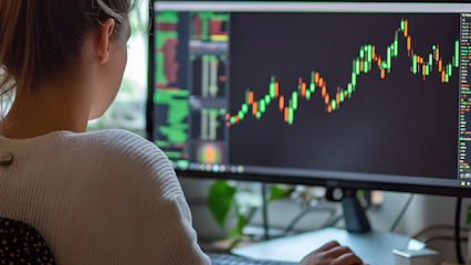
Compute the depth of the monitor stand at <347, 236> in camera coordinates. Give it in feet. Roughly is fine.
6ft
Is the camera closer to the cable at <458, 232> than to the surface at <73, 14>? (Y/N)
N
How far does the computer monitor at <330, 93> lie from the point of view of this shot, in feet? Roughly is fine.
6ft
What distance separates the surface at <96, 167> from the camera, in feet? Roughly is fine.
5ft
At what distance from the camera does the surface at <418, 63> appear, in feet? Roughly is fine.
6ft
